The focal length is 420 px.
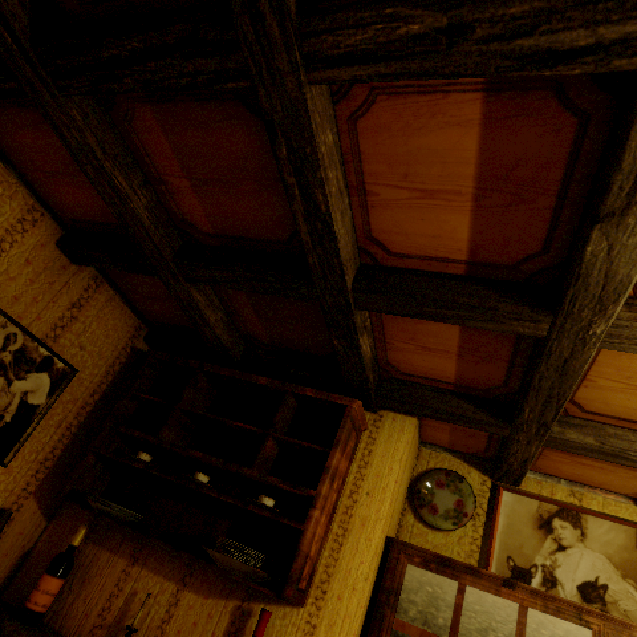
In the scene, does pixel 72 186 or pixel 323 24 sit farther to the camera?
pixel 72 186

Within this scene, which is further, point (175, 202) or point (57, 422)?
point (57, 422)

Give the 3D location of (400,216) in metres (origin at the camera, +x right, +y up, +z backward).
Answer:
(0.27, 0.33, -1.43)

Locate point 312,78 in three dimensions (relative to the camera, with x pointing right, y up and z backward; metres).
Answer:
(-0.01, 0.57, -1.06)

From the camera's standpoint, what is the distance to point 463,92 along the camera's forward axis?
107cm

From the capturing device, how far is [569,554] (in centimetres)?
225

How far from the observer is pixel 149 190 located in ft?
5.79

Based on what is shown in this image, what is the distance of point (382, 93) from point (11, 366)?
210 cm

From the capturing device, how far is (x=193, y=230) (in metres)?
1.89

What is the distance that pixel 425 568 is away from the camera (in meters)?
1.95

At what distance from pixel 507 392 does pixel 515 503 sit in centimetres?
93

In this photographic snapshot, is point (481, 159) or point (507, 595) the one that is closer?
point (481, 159)

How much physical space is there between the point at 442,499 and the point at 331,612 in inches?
40.5

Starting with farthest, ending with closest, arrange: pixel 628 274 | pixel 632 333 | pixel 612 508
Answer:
1. pixel 612 508
2. pixel 632 333
3. pixel 628 274

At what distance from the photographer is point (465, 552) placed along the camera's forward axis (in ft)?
7.75

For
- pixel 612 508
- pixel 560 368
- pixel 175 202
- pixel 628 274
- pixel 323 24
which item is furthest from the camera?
pixel 612 508

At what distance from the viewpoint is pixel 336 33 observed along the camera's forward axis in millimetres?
964

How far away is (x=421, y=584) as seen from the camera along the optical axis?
1920 mm

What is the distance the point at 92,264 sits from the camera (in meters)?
2.26

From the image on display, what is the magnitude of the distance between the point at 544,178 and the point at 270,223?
3.11ft

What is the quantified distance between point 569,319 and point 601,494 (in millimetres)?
1720

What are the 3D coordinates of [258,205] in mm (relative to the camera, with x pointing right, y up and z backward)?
(-225, 420, -1624)

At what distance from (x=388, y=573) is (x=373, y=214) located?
168 centimetres
